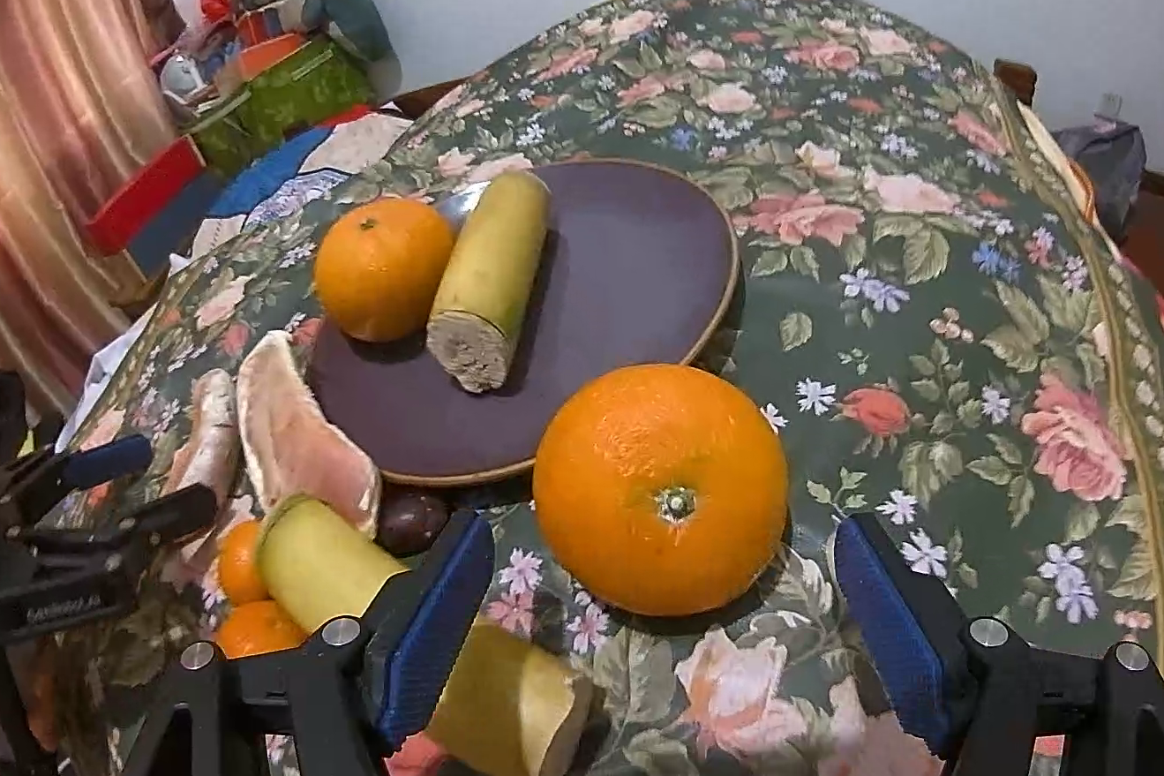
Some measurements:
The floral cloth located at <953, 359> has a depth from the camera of 18.7 centimeters.
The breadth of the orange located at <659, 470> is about 6.0 centimeters.
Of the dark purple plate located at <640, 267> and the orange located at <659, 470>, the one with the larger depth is the dark purple plate.
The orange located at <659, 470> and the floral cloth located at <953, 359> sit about 13.4 centimeters from each other.
